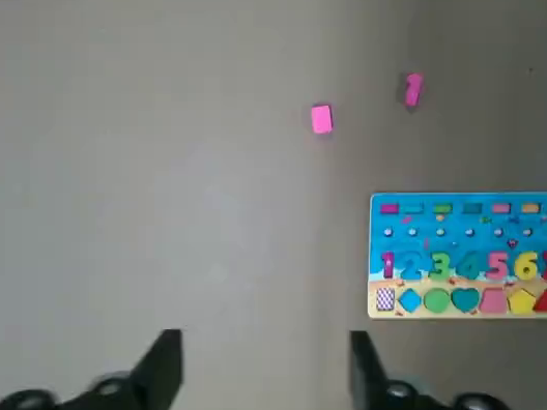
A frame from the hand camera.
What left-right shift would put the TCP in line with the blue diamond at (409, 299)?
right by 0.169 m

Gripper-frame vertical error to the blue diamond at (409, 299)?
down by 0.116 m

